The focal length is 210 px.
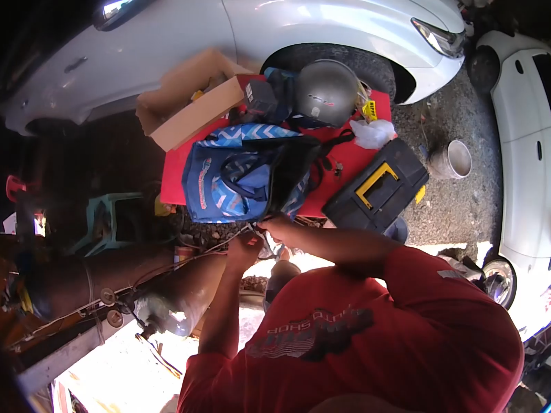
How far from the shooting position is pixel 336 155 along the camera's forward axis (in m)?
0.796

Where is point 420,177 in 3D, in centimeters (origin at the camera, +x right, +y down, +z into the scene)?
(49.5, -10.5, 60.3)

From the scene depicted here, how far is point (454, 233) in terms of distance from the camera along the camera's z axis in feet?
4.641

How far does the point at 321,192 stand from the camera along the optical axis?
0.776 meters

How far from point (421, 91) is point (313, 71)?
736 mm

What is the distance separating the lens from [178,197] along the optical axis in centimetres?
79.2

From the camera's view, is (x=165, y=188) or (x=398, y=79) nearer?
(x=165, y=188)

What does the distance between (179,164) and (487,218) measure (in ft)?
8.783

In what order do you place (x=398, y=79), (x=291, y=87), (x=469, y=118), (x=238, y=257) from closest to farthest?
(x=238, y=257) → (x=291, y=87) → (x=398, y=79) → (x=469, y=118)

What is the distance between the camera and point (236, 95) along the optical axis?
25.52 inches

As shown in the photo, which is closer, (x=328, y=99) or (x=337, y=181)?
(x=328, y=99)

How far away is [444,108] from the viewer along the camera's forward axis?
148.5 cm

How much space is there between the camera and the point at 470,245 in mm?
1381

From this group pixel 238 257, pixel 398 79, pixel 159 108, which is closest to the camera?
pixel 238 257

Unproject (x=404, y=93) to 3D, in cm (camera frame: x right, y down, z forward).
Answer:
(74.3, -68.0, 94.7)

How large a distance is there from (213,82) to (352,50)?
65.7 cm

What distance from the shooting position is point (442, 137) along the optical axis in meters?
1.472

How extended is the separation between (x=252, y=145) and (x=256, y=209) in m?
0.226

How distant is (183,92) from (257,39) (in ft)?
1.249

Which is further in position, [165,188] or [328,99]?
[165,188]

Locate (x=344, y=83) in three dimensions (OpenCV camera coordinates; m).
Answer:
(0.215, -0.408, 0.583)

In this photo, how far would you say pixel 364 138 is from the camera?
27.57 inches

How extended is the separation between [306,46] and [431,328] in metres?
1.164
